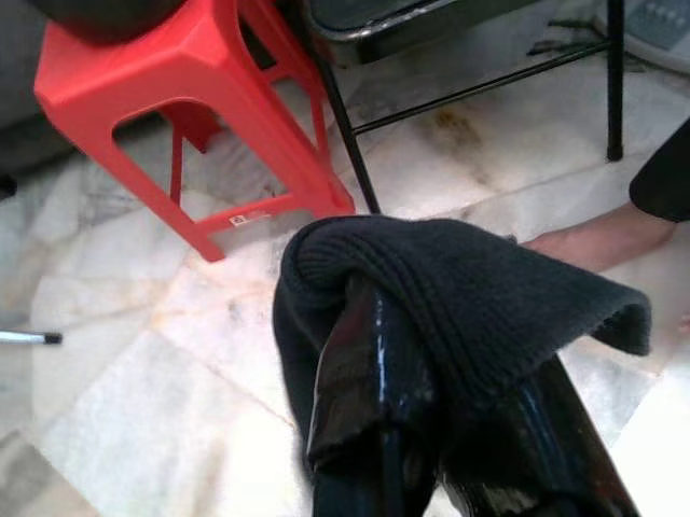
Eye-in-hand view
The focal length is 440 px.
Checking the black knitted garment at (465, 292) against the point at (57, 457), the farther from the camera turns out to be the point at (57, 457).
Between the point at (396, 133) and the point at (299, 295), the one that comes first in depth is the point at (299, 295).
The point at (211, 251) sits 0.862 metres from the camera.
